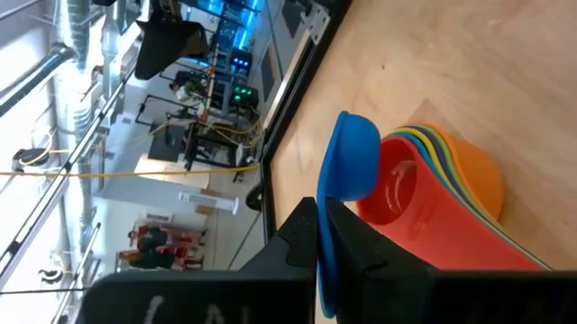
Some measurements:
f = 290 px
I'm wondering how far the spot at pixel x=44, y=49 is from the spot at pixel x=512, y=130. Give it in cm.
Close to 516.0 cm.
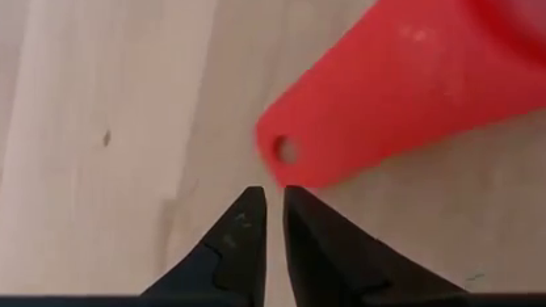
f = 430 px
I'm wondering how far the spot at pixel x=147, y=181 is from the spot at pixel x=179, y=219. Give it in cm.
Close to 2.0 cm.
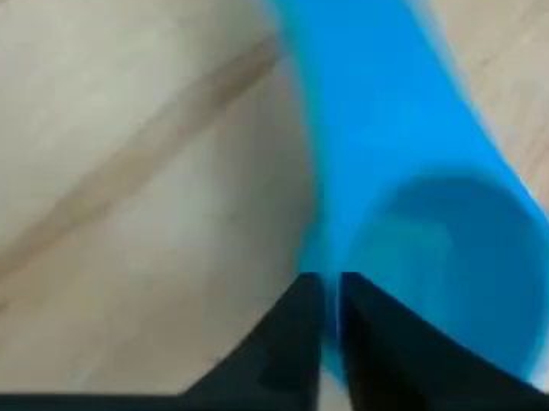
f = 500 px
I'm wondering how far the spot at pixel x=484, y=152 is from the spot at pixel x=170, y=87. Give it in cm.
Close to 7.6 cm.
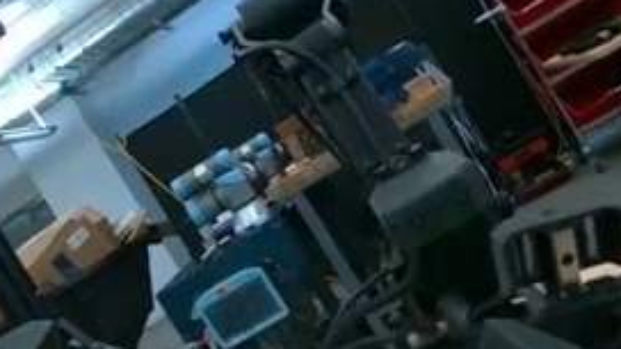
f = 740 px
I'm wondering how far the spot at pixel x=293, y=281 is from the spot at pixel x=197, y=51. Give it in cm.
Close to 279.8 cm.
